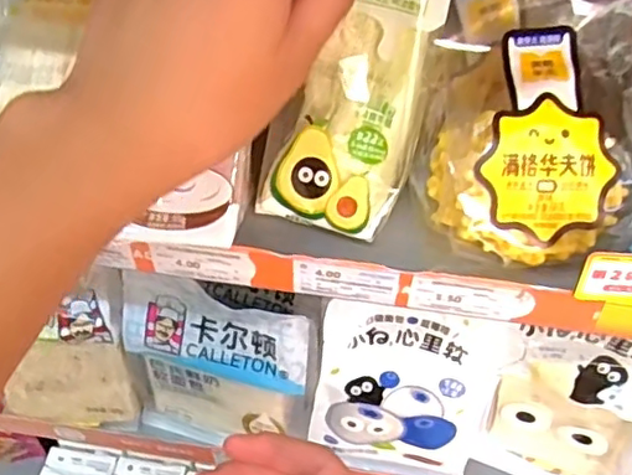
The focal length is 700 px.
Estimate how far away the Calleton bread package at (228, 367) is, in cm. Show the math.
Opposite edges: (122, 336), (312, 336)
Real size ≈ 13.6 cm
Apparent size = 312 - 122 = 190 px
Distance = focal length × real size / apparent size = 700 × 13.6 / 190 = 50.1 cm
